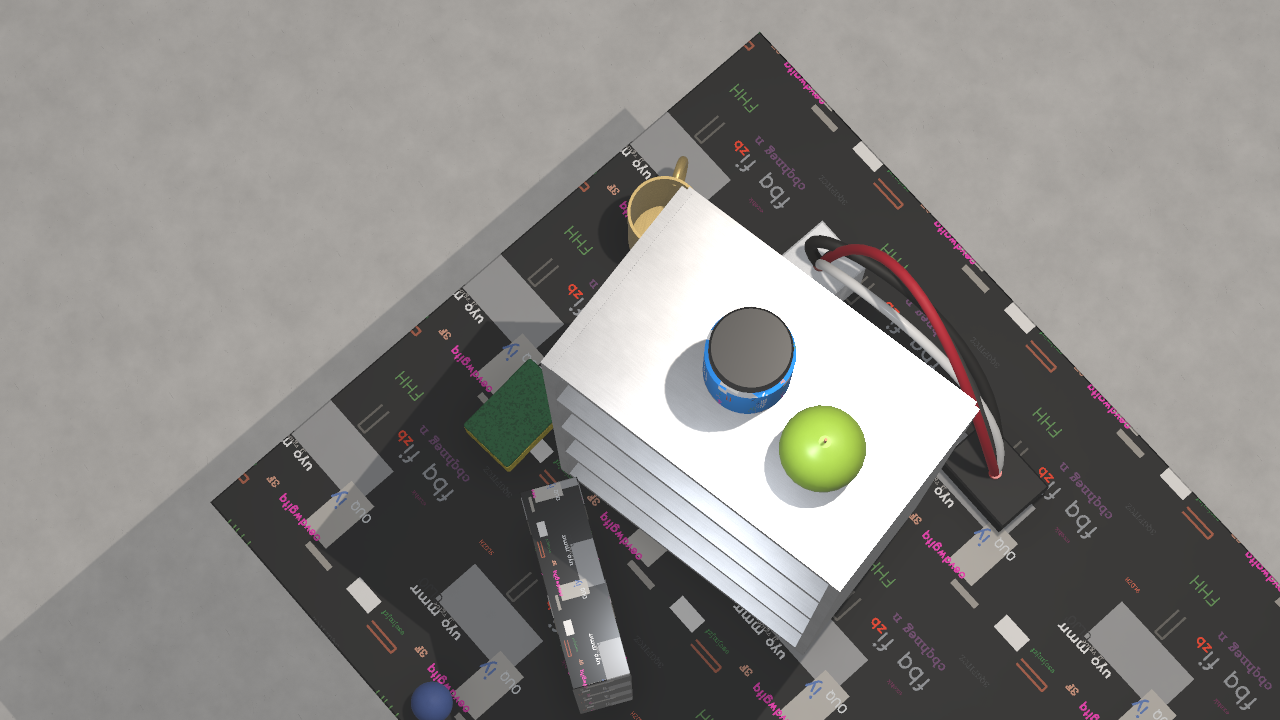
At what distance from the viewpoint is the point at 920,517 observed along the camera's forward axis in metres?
2.820

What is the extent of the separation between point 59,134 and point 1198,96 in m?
1.597

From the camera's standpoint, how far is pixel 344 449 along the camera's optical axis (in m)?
2.837

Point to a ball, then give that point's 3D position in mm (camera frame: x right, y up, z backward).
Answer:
(431,701), at (-211, -346, -2740)

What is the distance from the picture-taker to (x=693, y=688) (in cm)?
278.5

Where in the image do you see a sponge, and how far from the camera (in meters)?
(513, 417), 2.806 meters

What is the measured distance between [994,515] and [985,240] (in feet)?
3.358

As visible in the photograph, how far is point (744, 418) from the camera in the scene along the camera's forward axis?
7.477ft

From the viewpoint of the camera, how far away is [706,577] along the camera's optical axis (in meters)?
2.797

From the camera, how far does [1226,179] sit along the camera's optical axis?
3.766 m

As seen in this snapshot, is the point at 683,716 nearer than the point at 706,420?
No

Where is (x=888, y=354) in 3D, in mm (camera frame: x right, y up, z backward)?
(210, 5, -2290)

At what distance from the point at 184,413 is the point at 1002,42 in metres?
1.252

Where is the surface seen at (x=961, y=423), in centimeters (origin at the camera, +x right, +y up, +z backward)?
(27.1, -5.3, -227.7)

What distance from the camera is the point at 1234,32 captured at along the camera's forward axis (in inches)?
149.99

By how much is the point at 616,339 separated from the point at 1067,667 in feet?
2.474

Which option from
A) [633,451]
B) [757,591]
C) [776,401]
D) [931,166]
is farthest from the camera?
[931,166]

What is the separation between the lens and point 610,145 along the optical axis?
3779 millimetres

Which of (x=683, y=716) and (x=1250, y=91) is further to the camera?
(x=1250, y=91)
